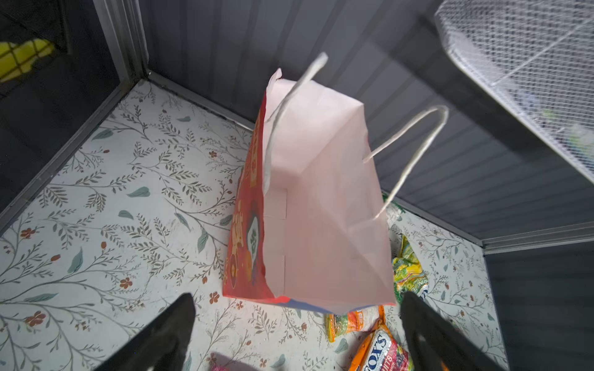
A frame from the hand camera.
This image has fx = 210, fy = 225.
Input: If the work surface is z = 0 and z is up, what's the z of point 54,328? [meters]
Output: 0.000 m.
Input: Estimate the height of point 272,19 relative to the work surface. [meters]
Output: 0.211 m.
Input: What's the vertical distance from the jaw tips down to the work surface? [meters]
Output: 0.313 m.
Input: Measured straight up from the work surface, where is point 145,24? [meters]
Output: 0.082 m.
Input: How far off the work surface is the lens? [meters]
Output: 0.411 m.
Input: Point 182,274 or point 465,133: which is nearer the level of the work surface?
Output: Point 182,274.
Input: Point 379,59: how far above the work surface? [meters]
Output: 0.254 m.
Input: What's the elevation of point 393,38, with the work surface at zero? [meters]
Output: 0.287 m.
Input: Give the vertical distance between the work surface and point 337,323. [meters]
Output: 0.031 m.
